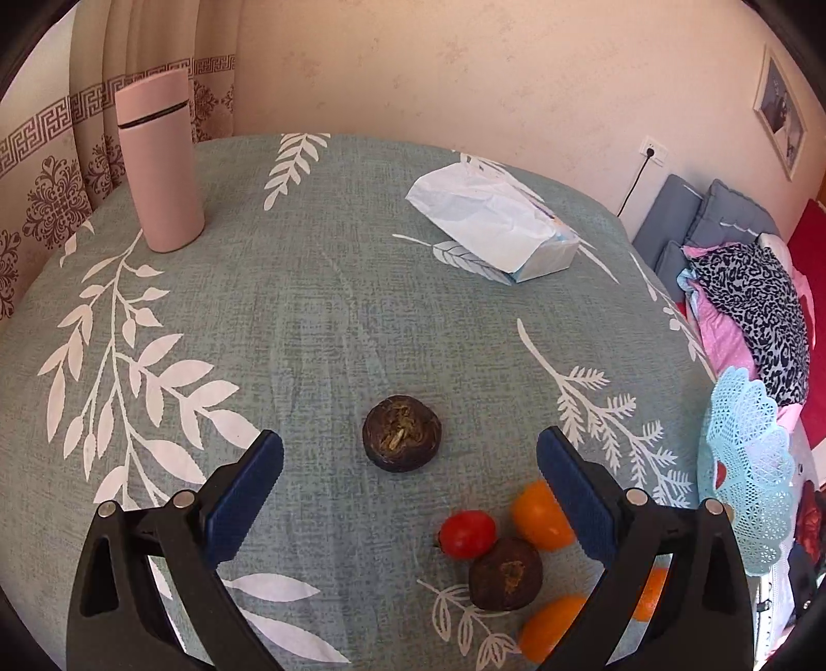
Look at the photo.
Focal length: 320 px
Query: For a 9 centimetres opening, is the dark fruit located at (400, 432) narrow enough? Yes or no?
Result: yes
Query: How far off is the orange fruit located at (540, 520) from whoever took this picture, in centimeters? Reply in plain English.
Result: The camera is separated from the orange fruit located at (540, 520) by 12.9 centimetres.
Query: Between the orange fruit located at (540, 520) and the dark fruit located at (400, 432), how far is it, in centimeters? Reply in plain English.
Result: The actual distance between the dark fruit located at (400, 432) and the orange fruit located at (540, 520) is close to 8.4 centimetres.
